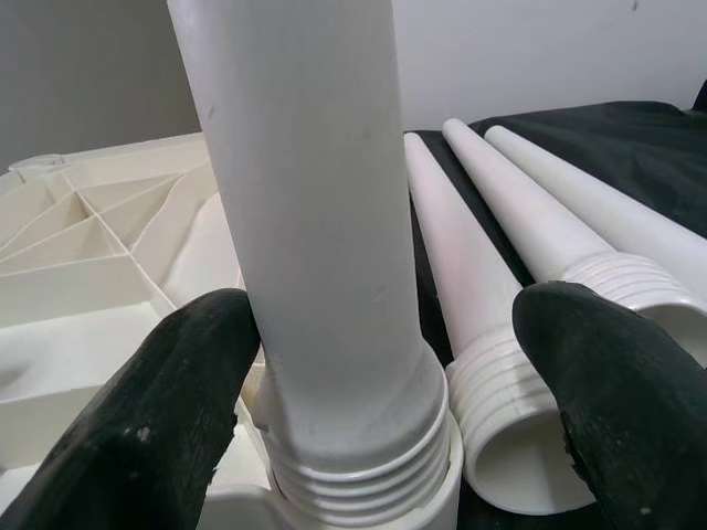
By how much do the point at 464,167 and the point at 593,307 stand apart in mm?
267

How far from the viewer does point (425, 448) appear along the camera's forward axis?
0.10 metres

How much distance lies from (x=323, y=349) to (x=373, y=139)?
0.04 meters

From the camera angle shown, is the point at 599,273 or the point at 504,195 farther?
the point at 504,195

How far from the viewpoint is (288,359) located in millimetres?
90

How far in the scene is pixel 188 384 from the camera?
0.214 feet

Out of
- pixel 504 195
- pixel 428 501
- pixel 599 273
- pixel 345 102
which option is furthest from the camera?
pixel 504 195

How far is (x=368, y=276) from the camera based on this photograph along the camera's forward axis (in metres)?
0.08

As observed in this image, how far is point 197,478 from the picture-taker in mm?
66

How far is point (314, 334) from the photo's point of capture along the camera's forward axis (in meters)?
0.09

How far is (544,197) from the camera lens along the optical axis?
0.22 metres

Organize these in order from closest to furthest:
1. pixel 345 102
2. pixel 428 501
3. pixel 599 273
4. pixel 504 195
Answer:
pixel 345 102, pixel 428 501, pixel 599 273, pixel 504 195

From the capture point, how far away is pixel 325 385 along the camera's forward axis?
0.299 feet

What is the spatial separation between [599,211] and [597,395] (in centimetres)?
14.7

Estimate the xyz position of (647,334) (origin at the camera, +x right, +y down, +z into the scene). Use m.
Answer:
(0.045, 0.012, 0.068)

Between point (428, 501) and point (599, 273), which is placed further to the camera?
point (599, 273)

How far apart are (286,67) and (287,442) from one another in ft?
0.25

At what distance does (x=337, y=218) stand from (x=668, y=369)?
54 millimetres

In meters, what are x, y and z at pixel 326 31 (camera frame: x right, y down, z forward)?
(-0.004, -0.033, 0.066)

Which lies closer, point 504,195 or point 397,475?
point 397,475

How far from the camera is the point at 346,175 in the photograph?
74mm

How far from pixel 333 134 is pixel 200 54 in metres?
0.02

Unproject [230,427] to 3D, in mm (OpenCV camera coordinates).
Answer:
(-22, 31, 79)
